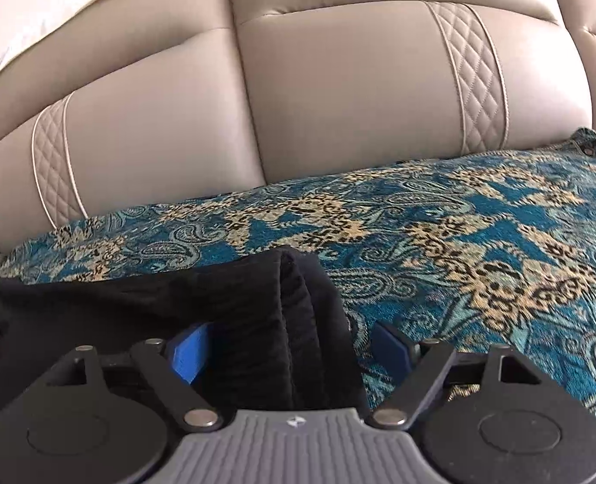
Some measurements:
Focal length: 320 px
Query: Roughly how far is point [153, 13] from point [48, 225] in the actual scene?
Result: 400mm
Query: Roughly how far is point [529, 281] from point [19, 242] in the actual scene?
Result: 749mm
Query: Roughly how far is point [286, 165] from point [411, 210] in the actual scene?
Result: 236mm
